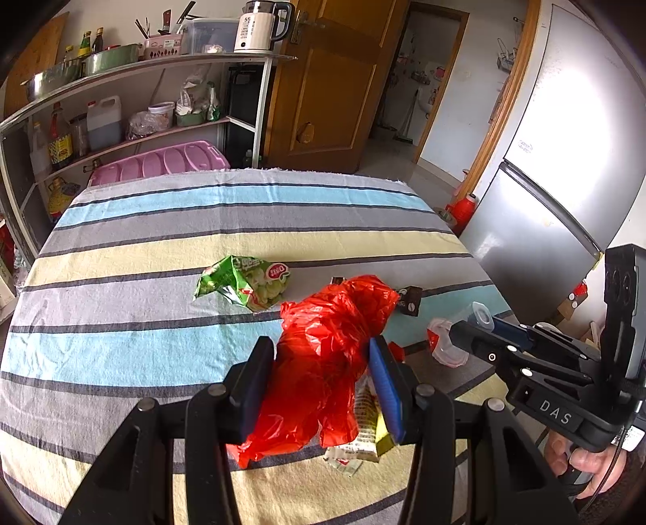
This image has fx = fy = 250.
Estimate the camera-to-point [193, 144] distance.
83.2 centimeters

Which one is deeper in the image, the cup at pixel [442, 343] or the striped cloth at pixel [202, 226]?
The striped cloth

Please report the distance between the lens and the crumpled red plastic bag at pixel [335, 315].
11.0 centimeters

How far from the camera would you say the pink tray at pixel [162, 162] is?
70.3 centimeters

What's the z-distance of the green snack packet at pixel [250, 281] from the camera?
16.5 centimeters

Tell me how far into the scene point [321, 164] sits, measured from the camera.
138.5 centimeters

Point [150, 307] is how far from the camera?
16.2 centimeters

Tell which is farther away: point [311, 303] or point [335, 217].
Point [335, 217]

